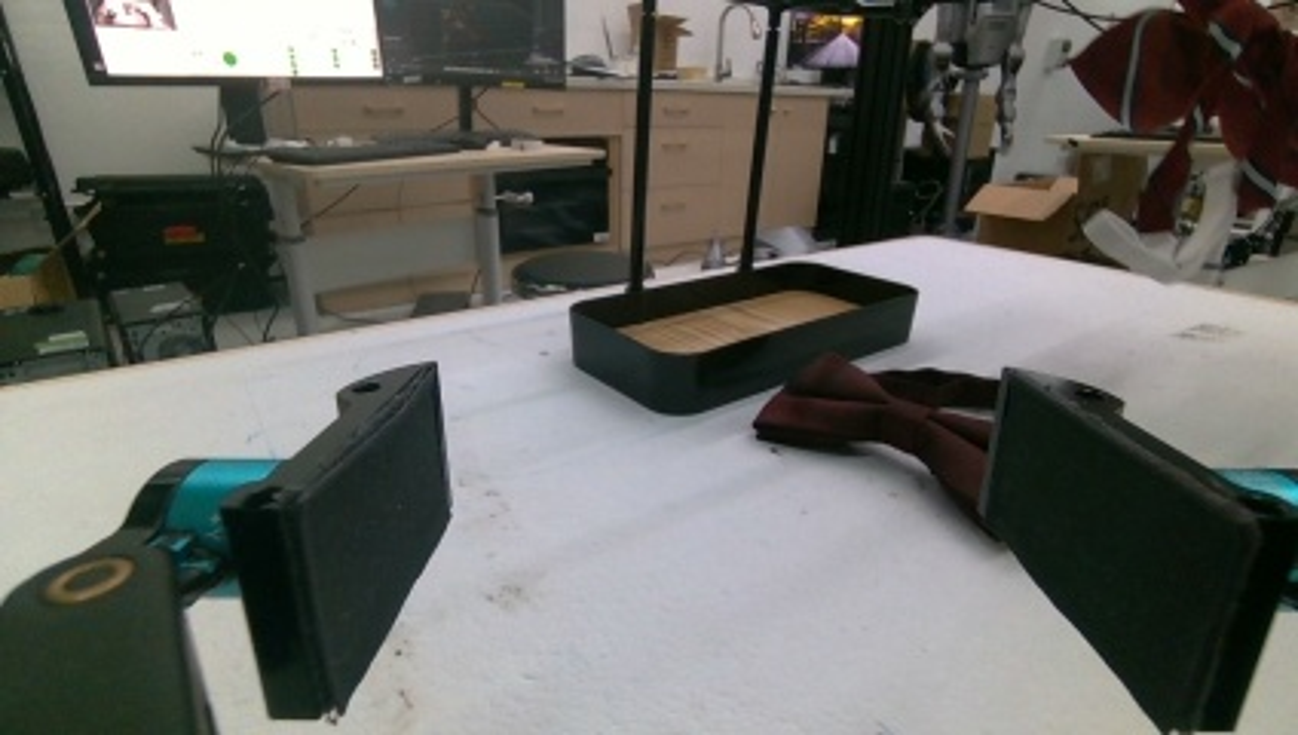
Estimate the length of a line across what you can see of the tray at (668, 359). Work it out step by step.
Real size: about 19.6 cm
Edges: (578, 368), (912, 305)
Size in pixels = sqrt((912 - 578)^2 + (368 - 305)^2) = 340 px
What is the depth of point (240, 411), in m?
0.30
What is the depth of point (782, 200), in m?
3.55
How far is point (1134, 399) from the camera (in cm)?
33.1
